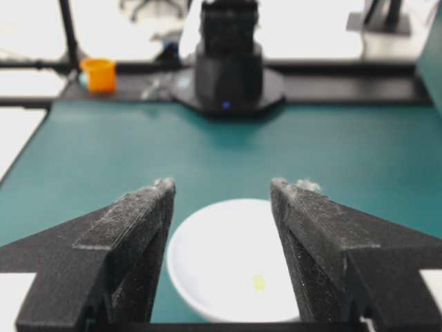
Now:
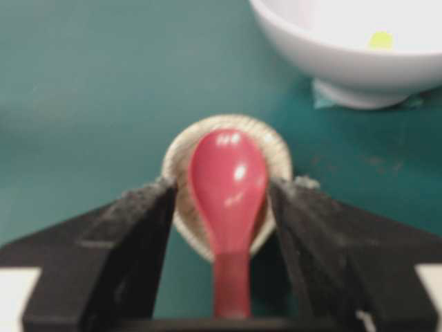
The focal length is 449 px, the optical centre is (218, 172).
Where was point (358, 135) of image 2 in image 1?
out of view
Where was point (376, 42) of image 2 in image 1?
[257, 286]
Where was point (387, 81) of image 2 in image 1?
out of view
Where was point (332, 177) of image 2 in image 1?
out of view
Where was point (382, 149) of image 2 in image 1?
out of view
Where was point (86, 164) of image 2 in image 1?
out of view
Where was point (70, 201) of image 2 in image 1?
out of view
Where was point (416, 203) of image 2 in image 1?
out of view
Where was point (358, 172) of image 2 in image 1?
out of view
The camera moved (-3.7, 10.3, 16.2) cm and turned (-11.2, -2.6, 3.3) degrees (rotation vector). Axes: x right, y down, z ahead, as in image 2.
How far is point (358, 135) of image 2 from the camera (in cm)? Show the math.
In image 1: out of view, so can't triangulate
Estimated depth ≈ 25.2 cm
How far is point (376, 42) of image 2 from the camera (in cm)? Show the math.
In image 1: (257, 286)
Lens distortion: small
With the camera's turn undone = (257, 286) rotated by (11.2, 2.6, -3.3) degrees = (280, 193)
Disparity in y = 193 - 42 = 151 px
Pixels from centre = 193 - 172 = 21 px
Depth = (focal length · move down - pixels from centre · move ahead) / disparity = (449 · 10.3 - 21 · 16.2) / 151 = (4624.7 - 340.2) / 151 = 4284.5 / 151 = 28.4 cm
